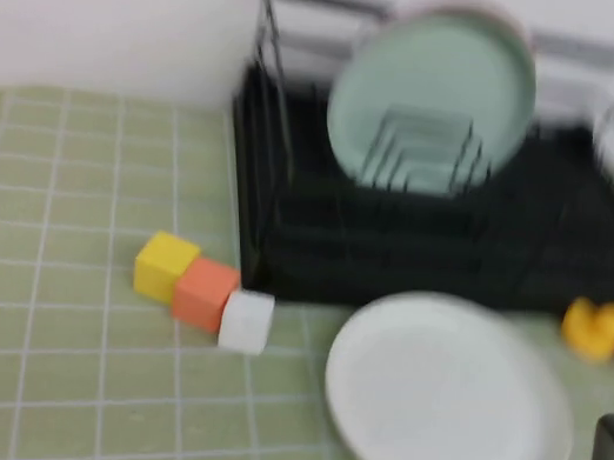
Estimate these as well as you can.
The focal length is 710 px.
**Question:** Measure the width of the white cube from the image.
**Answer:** Around 0.035 metres

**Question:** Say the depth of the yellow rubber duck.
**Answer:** Around 0.603 metres

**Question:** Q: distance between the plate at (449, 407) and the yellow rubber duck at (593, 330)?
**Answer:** Around 0.155 metres

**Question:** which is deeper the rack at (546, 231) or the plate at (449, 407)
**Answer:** The rack

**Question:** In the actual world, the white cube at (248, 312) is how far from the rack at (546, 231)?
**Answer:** Around 0.334 metres

